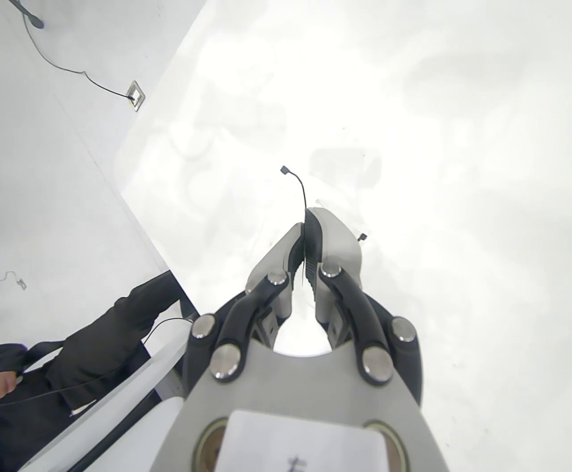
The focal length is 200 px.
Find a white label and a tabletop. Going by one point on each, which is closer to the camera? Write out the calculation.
White label: pixel (304, 440), depth: about 4.4 cm
Tabletop: pixel (402, 134), depth: about 18.1 cm
Comparison: 4.4 < 18.1
Closer: white label
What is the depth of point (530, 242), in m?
0.164
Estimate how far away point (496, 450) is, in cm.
20.0
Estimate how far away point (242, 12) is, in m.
0.207
